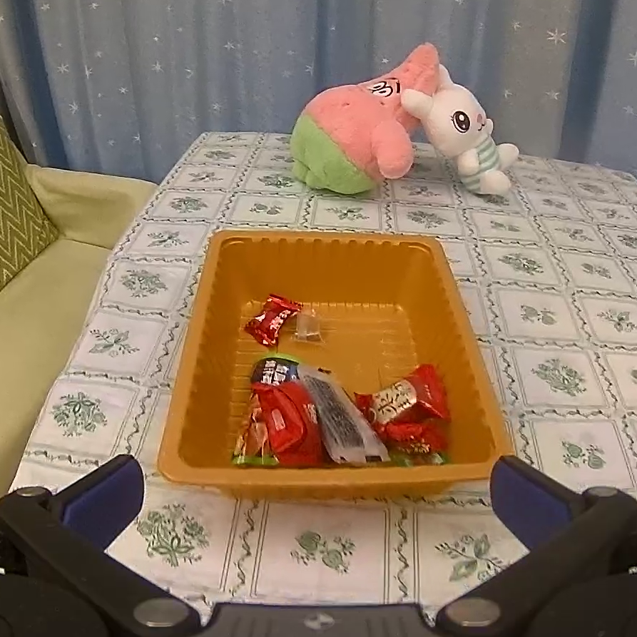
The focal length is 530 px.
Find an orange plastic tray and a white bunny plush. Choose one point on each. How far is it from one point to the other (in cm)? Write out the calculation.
Orange plastic tray: pixel (381, 293), depth ≈ 50.9 cm
White bunny plush: pixel (457, 125), depth ≈ 64.0 cm
Gap in the image plane ≈ 25.9 cm
Depth gap = 64.0 - 50.9 = 13.1 cm
Straight-line distance = √(gap in the image plane² + depth gap²) = √(25.9² + 13.1²) = 29.0 cm
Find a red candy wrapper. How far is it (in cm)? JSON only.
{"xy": [279, 309], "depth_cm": 48.0}
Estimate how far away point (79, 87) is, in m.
1.151
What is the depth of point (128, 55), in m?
1.056
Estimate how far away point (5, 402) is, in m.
0.825
